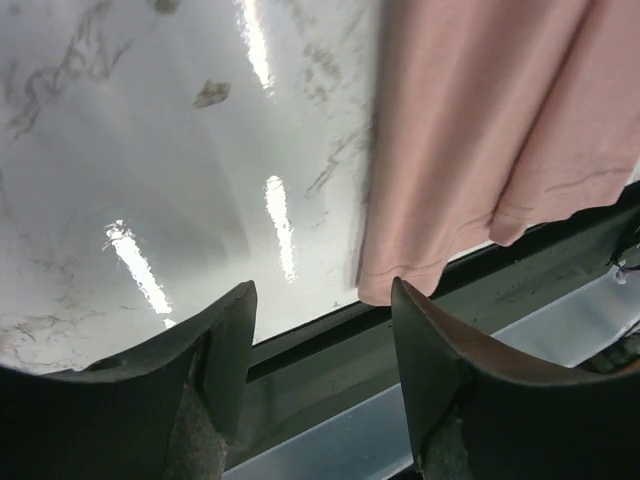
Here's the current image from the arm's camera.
Is the gripper more to the left than the pink cloth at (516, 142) is? Return a boolean.
Answer:
true
